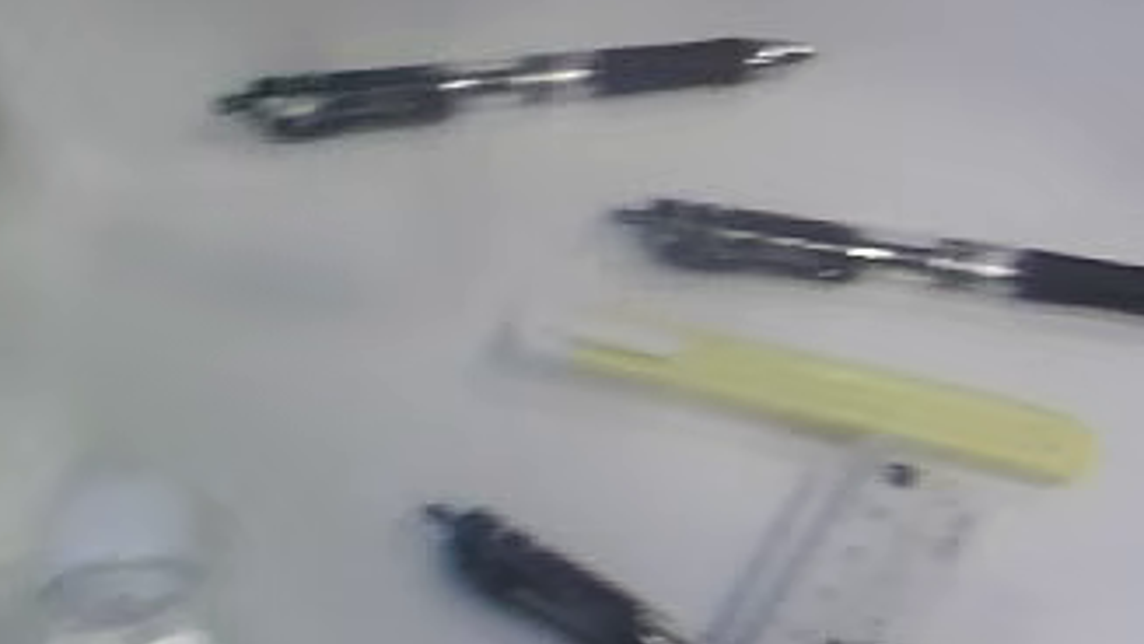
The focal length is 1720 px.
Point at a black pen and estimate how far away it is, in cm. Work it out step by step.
Position in the image: (355, 99)
Opposite edges: (222, 114), (780, 67)
Size in pixels = sqrt((780 - 222)**2 + (114 - 67)**2) = 560 px
Real size ~ 13.9 cm
Distance = focal length * real size / size in pixels = 1720 * 13.9 / 560 = 42.7 cm
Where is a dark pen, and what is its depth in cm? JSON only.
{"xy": [687, 236], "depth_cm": 40.1}
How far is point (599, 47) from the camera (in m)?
0.435
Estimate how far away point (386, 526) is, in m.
0.381
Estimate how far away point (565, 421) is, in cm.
39.0
